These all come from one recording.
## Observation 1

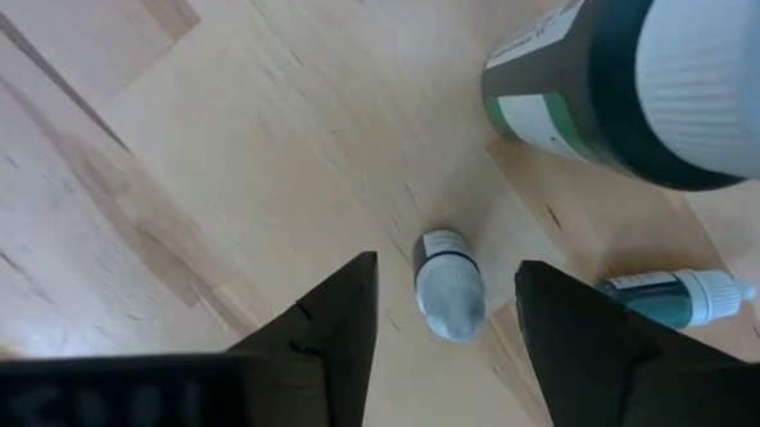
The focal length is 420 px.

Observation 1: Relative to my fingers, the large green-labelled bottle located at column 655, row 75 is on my right.
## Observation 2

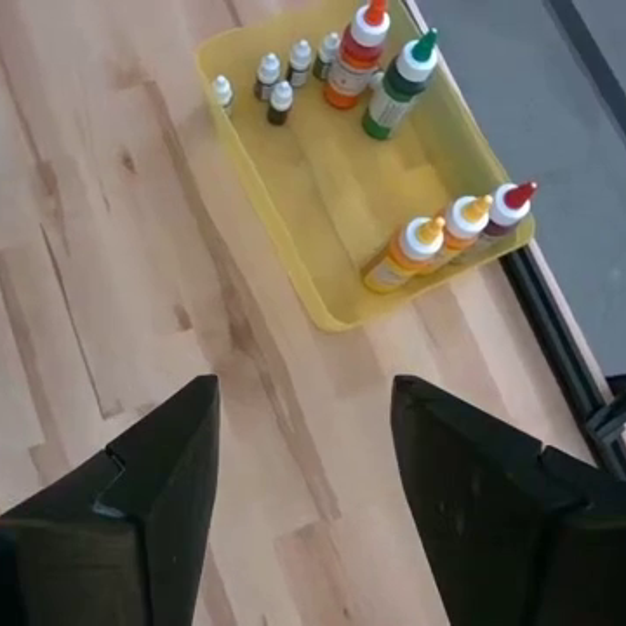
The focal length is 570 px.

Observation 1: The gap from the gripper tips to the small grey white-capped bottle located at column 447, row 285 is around 0.7 cm.
